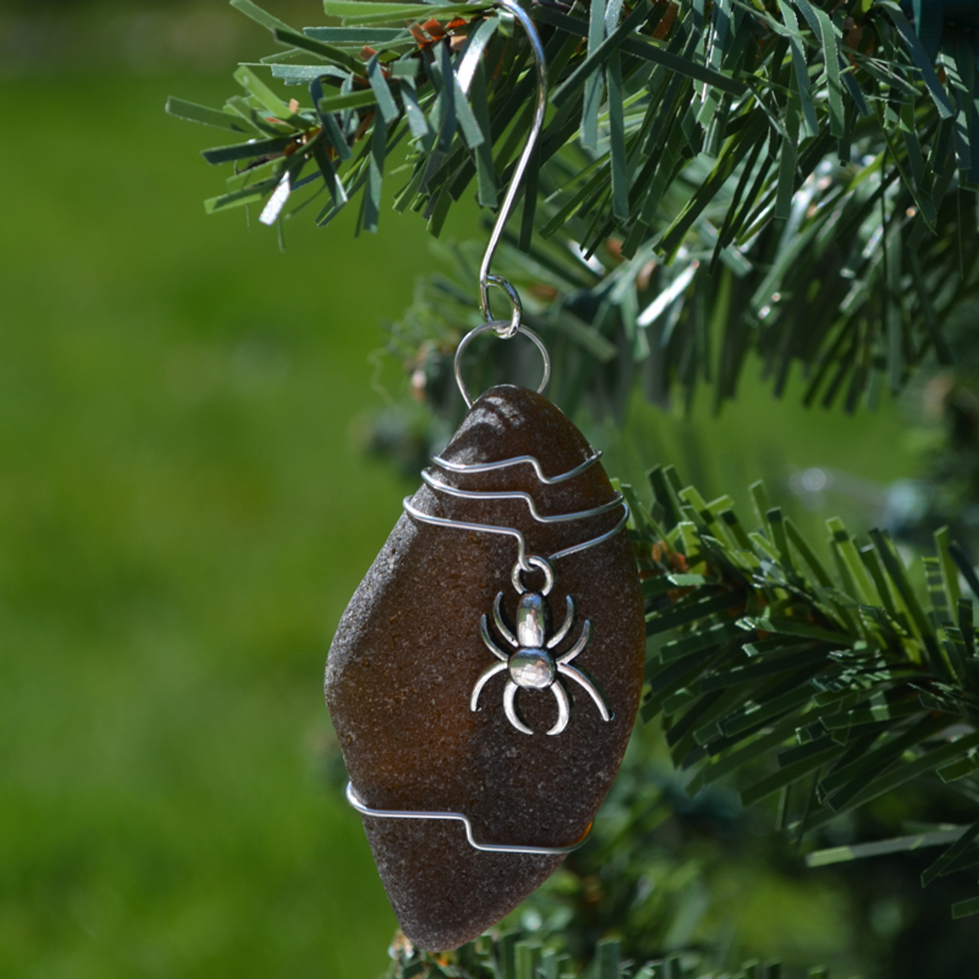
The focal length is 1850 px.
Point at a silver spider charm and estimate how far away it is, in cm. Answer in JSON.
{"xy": [535, 660], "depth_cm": 19.4}
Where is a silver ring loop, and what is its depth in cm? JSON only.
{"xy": [497, 329], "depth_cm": 20.8}
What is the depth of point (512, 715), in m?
0.200
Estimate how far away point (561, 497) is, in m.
0.198
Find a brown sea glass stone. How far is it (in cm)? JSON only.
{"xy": [447, 656], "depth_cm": 19.9}
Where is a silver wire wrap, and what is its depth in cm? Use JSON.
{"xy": [468, 827], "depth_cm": 20.2}
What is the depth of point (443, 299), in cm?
24.7
